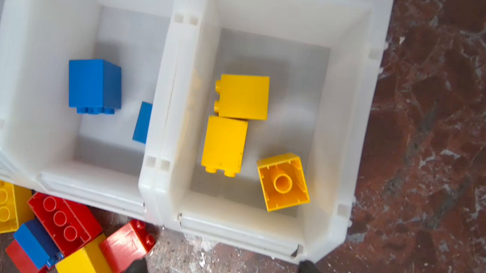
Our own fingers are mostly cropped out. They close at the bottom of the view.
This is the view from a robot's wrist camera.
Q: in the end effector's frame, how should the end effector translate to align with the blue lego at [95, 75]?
Left by 10.2 centimeters and up by 2.4 centimeters.

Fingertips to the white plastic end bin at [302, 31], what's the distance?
18.0 centimeters.

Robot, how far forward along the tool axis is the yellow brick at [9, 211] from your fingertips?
12.3 centimeters.

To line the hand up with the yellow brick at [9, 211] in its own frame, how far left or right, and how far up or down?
Left by 19.6 centimeters and down by 9.0 centimeters.

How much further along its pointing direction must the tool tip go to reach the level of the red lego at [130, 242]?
10.2 centimeters.

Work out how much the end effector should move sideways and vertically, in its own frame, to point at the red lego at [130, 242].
Left by 7.8 centimeters and down by 10.7 centimeters.

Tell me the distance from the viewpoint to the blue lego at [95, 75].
21.8 centimeters.

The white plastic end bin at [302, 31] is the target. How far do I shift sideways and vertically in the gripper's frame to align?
Right by 7.0 centimeters and up by 5.7 centimeters.

